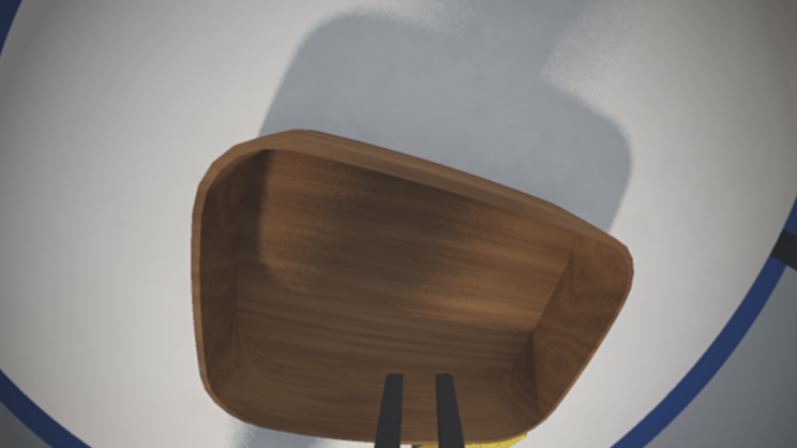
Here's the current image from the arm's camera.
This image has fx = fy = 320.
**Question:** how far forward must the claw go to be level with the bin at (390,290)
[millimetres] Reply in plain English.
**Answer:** 79 millimeters in the pointing direction.

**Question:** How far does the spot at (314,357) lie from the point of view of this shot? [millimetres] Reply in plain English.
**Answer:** It's 207 millimeters away.

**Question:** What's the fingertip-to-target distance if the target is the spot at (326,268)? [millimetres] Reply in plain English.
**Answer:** 91 millimeters.

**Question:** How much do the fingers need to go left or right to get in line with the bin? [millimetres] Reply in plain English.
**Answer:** Just about 17 millimeters to the left.

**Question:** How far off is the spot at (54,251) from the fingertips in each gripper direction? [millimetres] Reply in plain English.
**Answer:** It needs 286 millimeters to the left, 38 millimeters up and 36 millimeters forward.

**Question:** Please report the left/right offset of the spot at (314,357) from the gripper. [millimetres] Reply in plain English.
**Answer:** About 72 millimeters to the left, I think.

